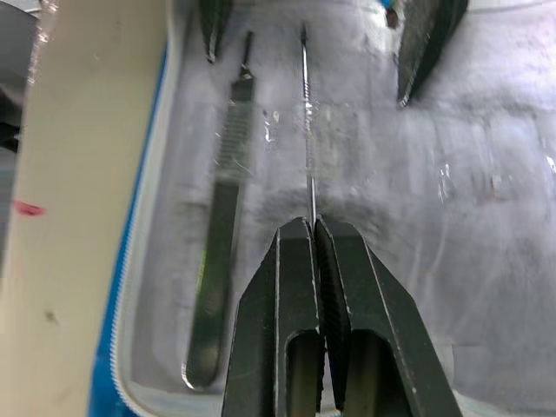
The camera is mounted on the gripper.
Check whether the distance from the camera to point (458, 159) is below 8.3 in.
yep
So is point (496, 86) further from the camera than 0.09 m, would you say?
yep
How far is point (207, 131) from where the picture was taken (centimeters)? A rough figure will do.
12
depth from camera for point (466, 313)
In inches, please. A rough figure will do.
4
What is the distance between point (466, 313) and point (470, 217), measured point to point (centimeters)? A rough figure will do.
3
